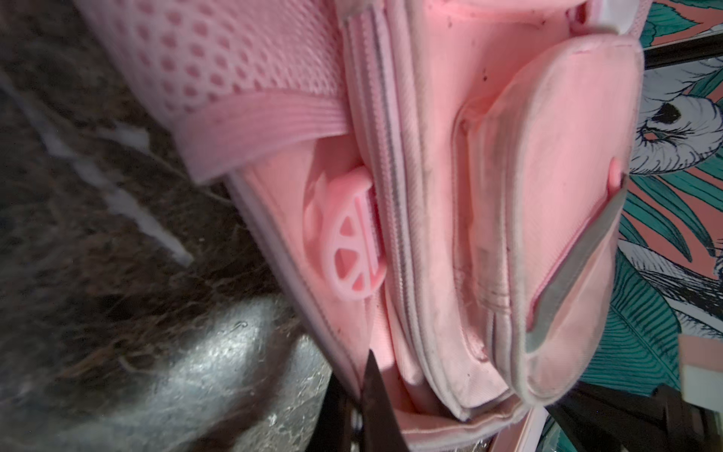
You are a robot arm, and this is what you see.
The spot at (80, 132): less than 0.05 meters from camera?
no
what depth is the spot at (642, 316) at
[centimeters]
54.0 centimeters
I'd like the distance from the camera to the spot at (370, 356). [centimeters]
8.6 centimeters
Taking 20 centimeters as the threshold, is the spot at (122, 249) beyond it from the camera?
no
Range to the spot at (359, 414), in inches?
2.7 inches
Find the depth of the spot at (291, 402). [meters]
0.128 meters
